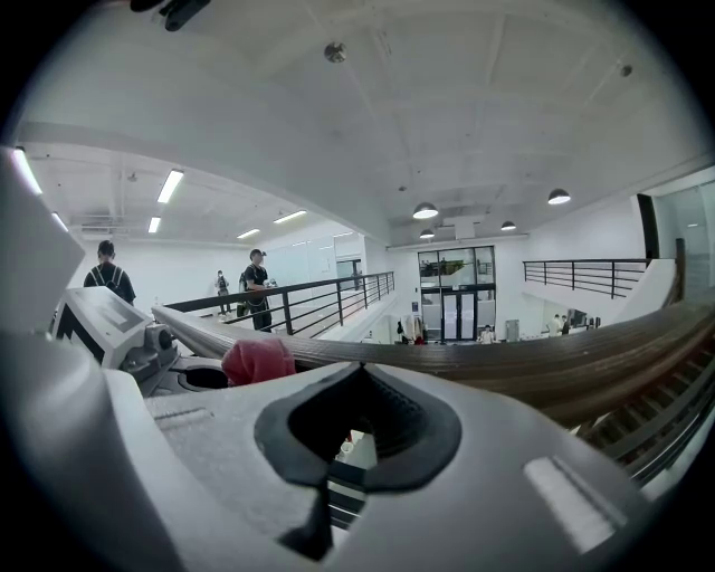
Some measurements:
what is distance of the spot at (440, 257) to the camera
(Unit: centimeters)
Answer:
714.0
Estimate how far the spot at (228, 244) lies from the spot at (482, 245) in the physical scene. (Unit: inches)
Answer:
406.5
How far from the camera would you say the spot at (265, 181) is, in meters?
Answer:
1.451
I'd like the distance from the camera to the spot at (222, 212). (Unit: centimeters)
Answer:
449.4
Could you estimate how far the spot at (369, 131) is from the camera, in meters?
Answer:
2.486
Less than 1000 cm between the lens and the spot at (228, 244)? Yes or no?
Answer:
yes
